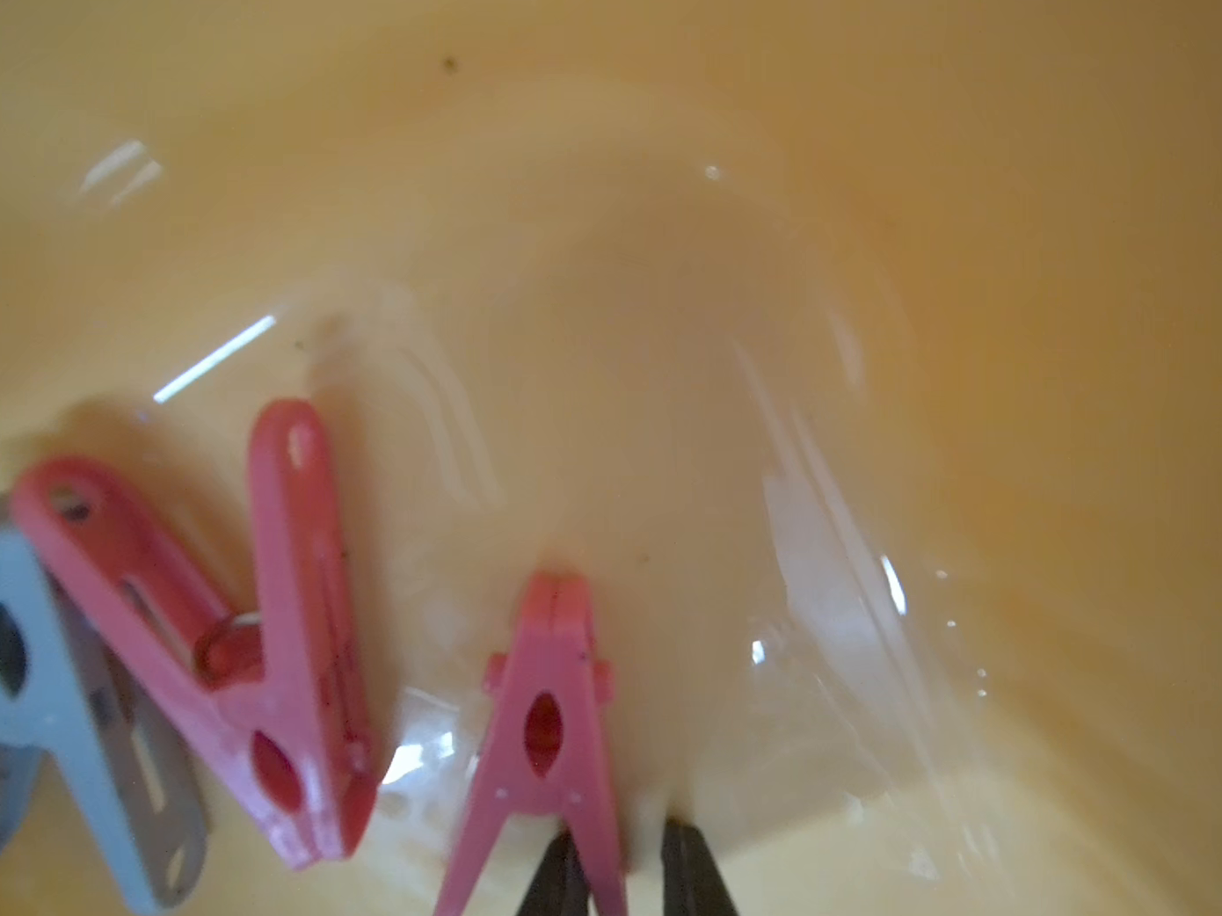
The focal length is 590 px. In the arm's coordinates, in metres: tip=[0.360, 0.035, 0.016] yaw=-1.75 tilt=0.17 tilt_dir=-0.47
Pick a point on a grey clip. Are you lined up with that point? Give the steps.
Grey clip: at (36, 691)
Going straight down, the gripper lands at: (633, 862)
Error right in the picture ~ -0.078 m
Error up in the picture ~ 0.035 m
Picture right, in the arm's axes = (cos(yaw), sin(yaw)) = (cos(-1.75), sin(-1.75)) = (-0.178, -0.984)
Picture up, in the arm's axes = (-sin(yaw), cos(yaw)) = (0.984, -0.178)
Move = error right * picture right + error up * picture up = -0.078 * (-0.178, -0.984) + 0.035 * (0.984, -0.178) = (0.048, 0.071) m
New position = tip + move = (0.360, 0.035) + (0.048, 0.071) = (0.408, 0.106) m
Length of the move = sqrt(0.048**2 + 0.071**2) = 0.086 m
Lined up (within 0.02 m)? 0.086 >= 0.02, so no
